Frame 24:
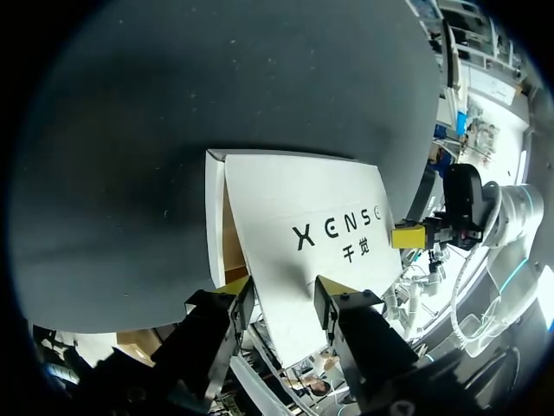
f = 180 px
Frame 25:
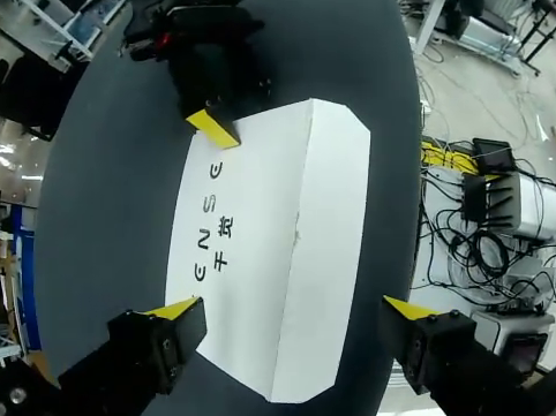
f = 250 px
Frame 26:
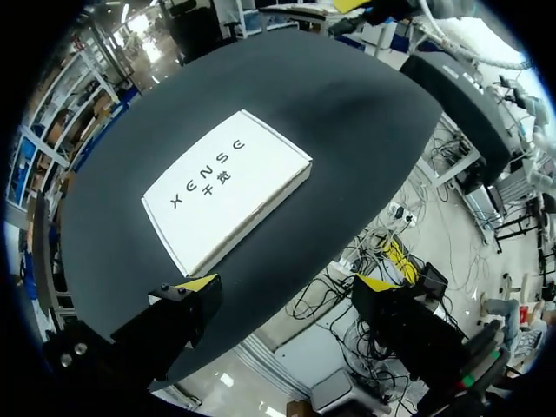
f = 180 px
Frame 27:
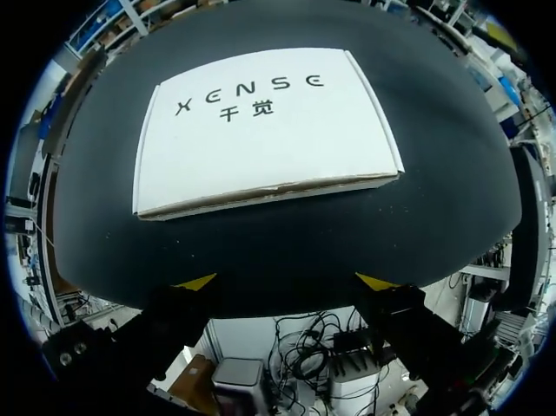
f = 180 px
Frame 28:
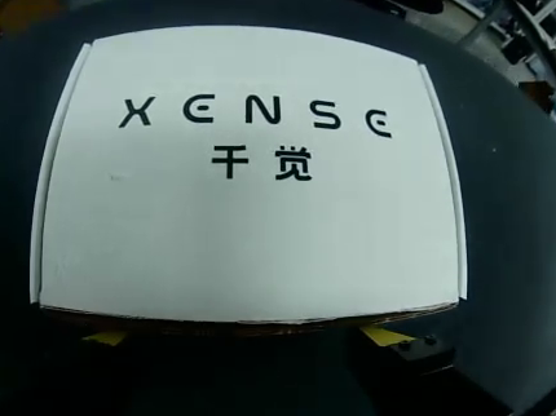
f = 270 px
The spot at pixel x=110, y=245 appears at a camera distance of 80 millimetres.
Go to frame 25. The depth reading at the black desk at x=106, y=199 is 295 millimetres.
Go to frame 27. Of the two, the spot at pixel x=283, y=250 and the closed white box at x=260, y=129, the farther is the spot at pixel x=283, y=250.
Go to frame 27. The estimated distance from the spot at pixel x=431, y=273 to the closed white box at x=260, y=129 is 204 millimetres.
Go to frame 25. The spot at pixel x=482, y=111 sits 900 millimetres from the camera.
